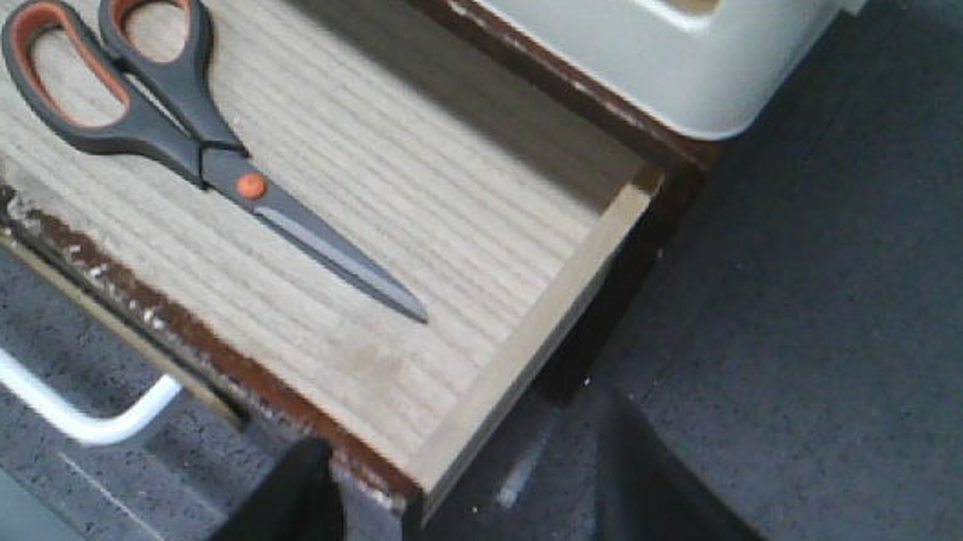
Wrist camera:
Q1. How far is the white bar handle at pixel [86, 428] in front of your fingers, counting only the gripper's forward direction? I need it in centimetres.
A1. 12

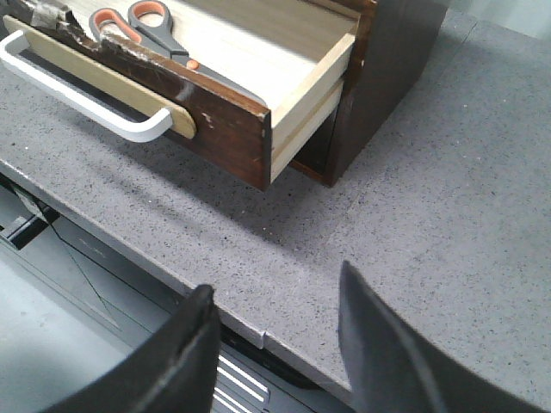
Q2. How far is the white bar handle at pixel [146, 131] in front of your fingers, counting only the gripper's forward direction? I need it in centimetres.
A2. 19

